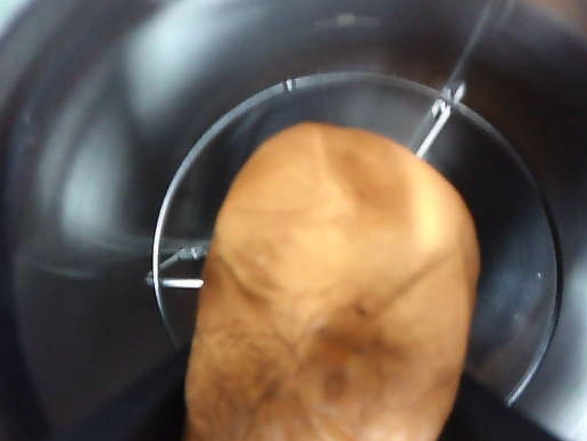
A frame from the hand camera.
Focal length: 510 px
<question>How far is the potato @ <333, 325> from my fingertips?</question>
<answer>I estimate 4.0 centimetres.</answer>
